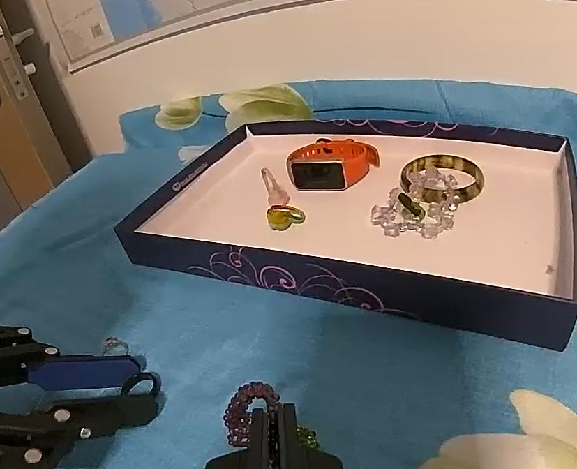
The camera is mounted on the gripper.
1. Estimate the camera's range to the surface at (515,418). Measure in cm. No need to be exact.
15
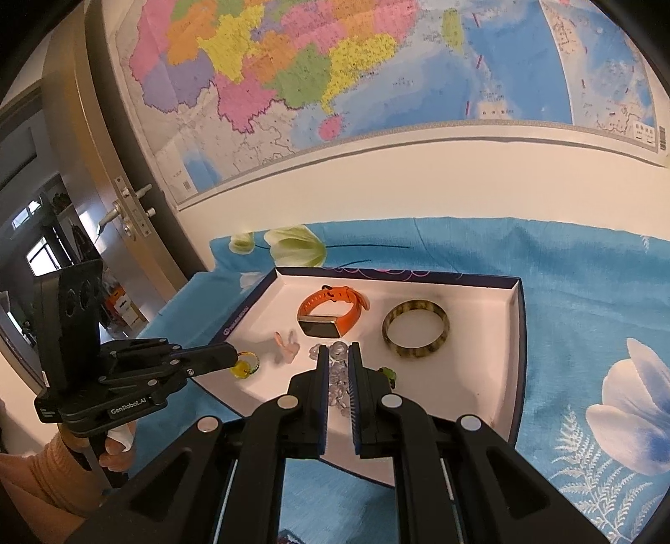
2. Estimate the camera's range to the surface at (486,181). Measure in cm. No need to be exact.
22
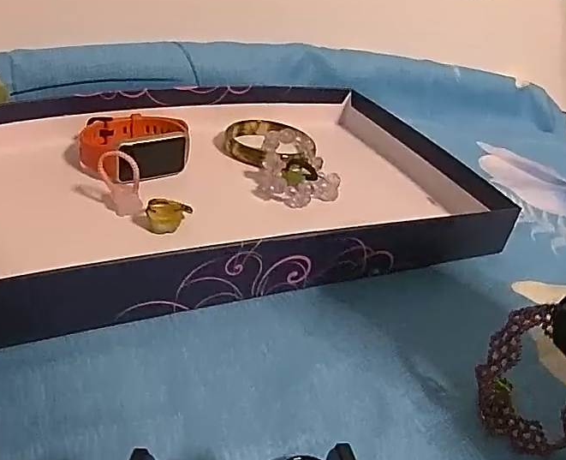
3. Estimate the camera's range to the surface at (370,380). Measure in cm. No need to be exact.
20
